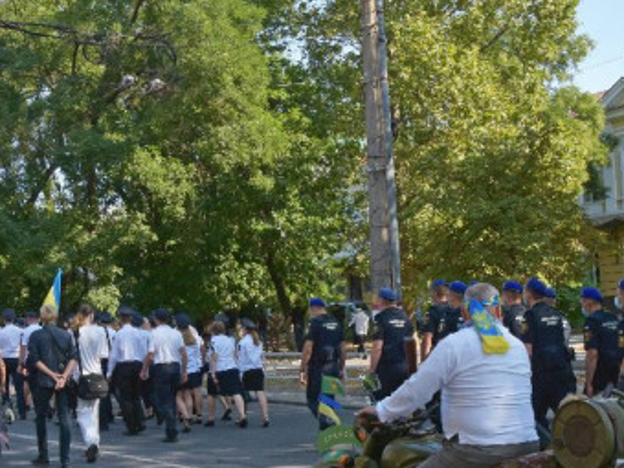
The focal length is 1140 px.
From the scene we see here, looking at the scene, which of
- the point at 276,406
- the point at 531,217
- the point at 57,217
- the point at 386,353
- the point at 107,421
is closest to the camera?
the point at 386,353

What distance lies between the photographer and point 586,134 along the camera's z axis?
3497cm

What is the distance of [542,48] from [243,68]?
29.2 ft

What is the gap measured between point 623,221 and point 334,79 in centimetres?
2247

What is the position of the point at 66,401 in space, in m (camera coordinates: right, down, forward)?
(-2.70, 1.85, 12.58)

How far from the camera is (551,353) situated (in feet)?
37.2

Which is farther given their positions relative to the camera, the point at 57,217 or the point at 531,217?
the point at 57,217

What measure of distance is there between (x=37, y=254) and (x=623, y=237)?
2865cm

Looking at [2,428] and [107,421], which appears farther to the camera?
[107,421]

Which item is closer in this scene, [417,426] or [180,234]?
[417,426]

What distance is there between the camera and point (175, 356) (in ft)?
52.3

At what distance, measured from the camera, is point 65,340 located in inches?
487

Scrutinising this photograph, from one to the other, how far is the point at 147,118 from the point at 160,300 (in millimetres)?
6232

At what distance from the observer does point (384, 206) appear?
1778 centimetres

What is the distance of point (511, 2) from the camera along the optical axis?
1300 inches

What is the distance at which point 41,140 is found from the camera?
35.0 metres

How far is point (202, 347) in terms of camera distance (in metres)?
17.9

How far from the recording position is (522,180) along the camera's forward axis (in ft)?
93.1

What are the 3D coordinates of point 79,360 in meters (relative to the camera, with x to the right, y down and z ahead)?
(-2.67, 1.46, 13.16)

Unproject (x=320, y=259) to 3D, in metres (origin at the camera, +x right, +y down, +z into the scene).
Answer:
(0.29, 0.90, 39.71)

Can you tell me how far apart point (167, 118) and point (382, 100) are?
690 inches

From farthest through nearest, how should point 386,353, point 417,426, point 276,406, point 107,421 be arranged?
point 276,406
point 107,421
point 386,353
point 417,426

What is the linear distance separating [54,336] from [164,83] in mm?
23476
